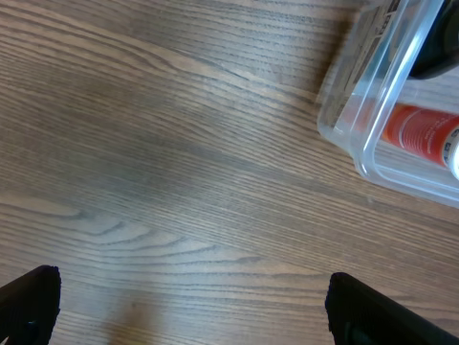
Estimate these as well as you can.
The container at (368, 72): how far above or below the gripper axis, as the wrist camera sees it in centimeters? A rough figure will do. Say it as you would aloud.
four centimetres up
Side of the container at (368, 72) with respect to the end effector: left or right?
right
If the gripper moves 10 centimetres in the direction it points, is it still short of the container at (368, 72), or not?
yep
